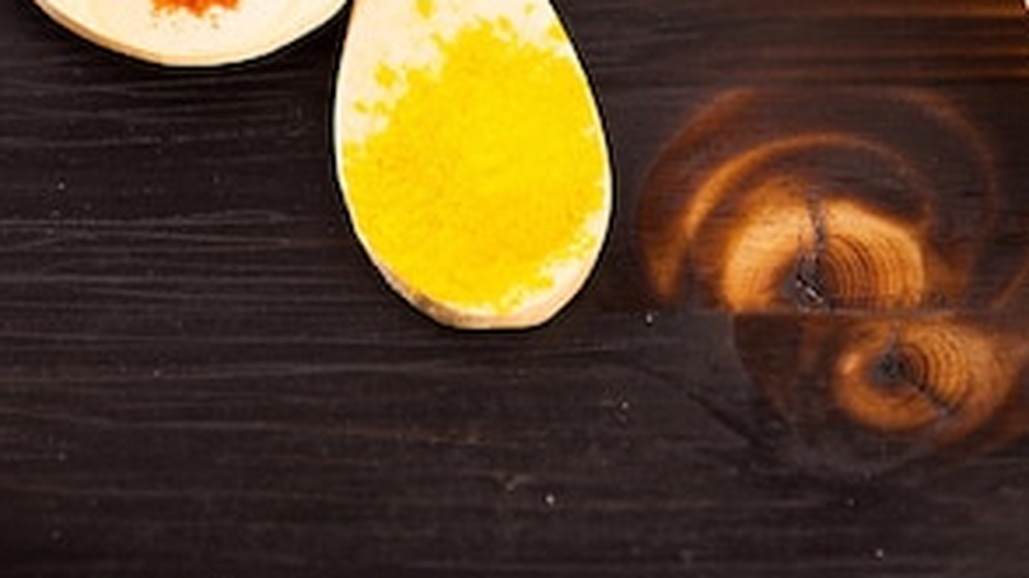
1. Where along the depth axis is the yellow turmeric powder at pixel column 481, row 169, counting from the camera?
about 0.603 metres
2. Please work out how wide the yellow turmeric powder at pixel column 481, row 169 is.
about 0.041 metres
